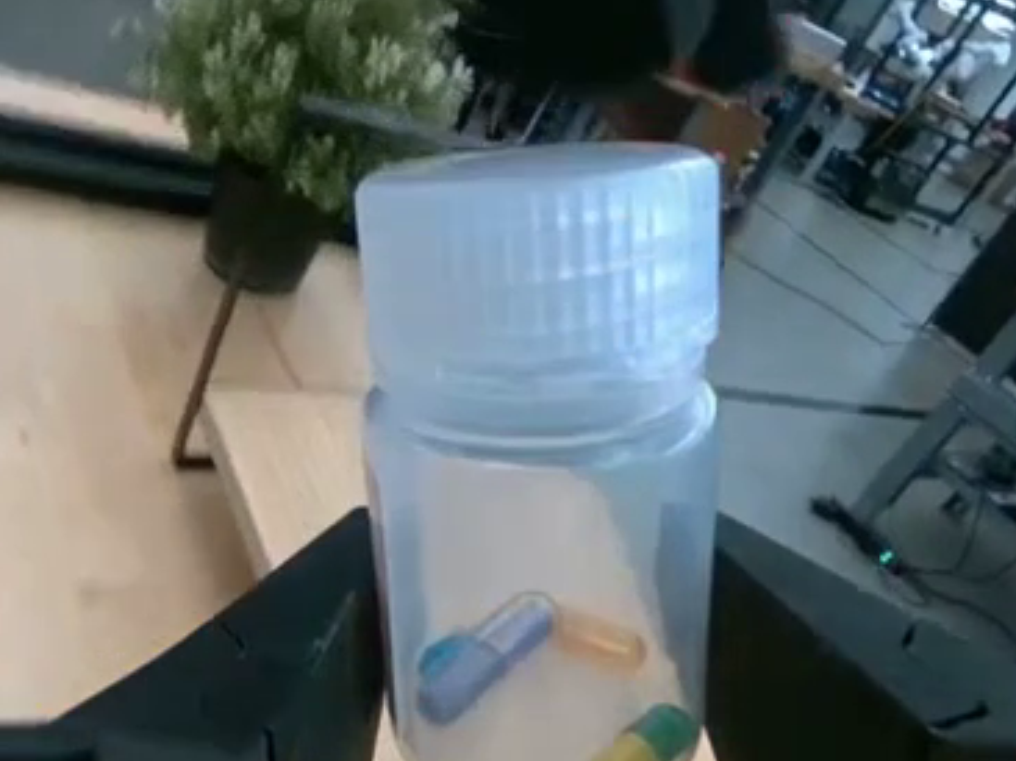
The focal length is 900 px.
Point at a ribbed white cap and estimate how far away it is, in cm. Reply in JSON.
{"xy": [537, 245], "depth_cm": 7.2}
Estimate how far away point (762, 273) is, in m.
4.181
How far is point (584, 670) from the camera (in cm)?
8.4
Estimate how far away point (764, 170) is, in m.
3.554
